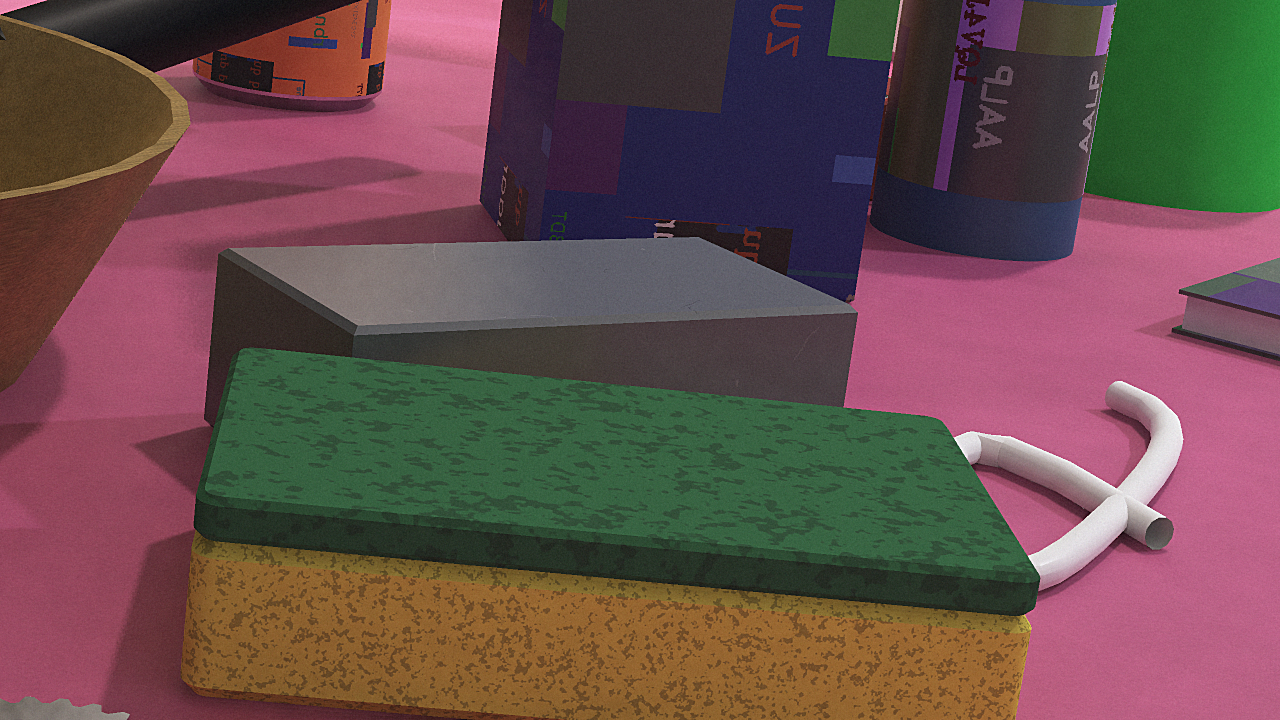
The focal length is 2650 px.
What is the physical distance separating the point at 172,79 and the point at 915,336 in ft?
0.886

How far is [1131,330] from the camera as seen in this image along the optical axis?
600mm

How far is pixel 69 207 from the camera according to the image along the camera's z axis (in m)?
0.412

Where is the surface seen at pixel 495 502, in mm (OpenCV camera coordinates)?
(-19, 18, 342)

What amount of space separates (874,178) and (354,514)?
15.31 inches

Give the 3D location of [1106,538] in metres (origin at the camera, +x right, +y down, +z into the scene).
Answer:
(0.077, 0.029, 0.438)

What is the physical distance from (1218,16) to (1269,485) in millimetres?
274

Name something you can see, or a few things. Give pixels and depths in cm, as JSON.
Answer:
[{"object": "sponge", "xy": [592, 552], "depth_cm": 33.6}]

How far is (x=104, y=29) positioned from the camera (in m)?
0.557

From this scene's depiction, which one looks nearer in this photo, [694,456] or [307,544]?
[307,544]

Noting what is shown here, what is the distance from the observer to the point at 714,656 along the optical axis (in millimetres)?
341

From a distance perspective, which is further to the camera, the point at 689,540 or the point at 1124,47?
the point at 1124,47

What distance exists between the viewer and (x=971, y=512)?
36.4 cm

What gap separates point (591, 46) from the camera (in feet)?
1.839

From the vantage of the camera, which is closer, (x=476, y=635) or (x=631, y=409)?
(x=476, y=635)

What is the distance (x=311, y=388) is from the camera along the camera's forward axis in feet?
1.248

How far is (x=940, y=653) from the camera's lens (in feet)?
1.126

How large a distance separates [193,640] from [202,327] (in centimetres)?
17.6
